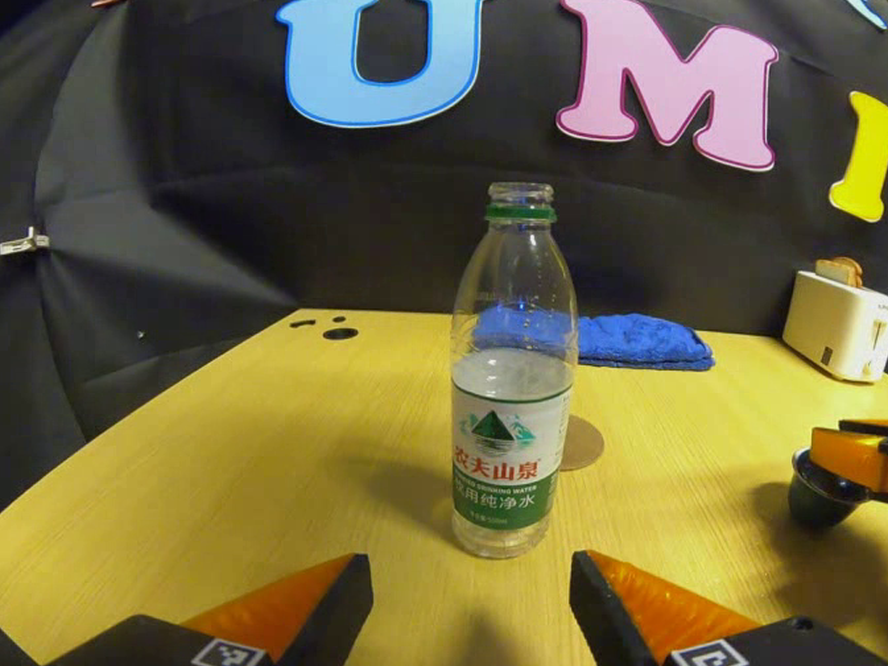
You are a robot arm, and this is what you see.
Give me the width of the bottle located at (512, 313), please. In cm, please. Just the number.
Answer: 5.6
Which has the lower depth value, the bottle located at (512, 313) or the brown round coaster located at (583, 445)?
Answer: bottle
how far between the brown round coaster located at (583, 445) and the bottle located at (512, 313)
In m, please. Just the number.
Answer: 0.226
